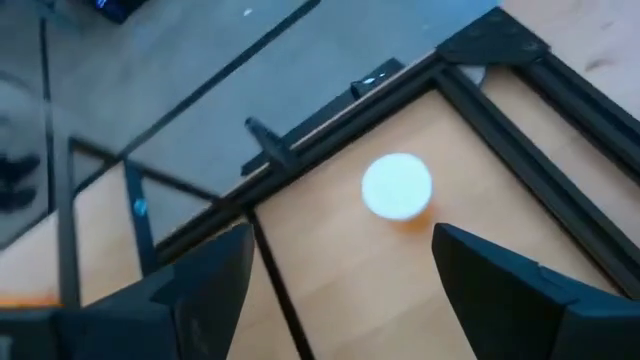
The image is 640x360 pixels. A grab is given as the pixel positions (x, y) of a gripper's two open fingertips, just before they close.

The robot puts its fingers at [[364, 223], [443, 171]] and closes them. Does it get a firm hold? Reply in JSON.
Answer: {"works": true}

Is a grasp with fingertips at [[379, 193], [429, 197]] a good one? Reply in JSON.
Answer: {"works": false, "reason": "too_narrow"}

